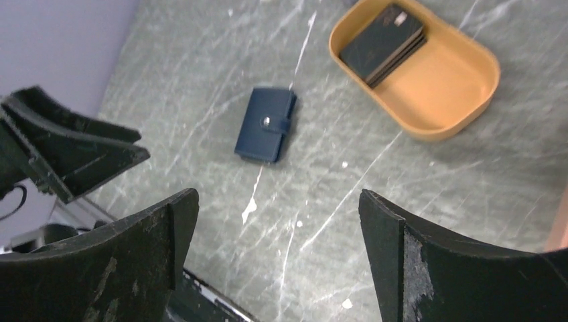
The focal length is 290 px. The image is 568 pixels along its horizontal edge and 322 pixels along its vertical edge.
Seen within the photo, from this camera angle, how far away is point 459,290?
62 mm

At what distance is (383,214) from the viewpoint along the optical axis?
0.108 meters

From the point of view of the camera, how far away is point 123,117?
62.0cm

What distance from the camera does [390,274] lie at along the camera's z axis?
103 millimetres

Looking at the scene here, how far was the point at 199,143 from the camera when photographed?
49.3 cm

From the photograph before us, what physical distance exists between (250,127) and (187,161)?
15.0 centimetres

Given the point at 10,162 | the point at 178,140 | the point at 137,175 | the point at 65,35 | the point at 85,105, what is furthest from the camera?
the point at 85,105

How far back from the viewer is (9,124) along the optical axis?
241mm

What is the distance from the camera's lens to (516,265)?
0.048 metres

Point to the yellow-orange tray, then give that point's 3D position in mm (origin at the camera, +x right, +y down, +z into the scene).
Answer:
(445, 90), at (172, -76, 318)

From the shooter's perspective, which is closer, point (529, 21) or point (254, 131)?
point (529, 21)

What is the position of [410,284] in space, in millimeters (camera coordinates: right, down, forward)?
(36, 37, 86)

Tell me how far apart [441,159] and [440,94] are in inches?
2.87

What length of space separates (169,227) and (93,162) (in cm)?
21.9

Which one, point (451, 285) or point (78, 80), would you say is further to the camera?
point (78, 80)

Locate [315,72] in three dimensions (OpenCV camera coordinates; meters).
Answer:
(0.038, -0.123, 0.410)

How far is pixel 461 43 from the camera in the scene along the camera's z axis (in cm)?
29.6

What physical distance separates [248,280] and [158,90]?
41.3cm
